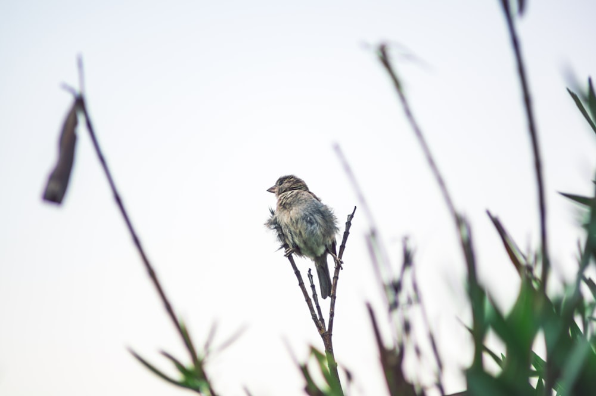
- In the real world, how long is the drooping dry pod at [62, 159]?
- 10.7 cm
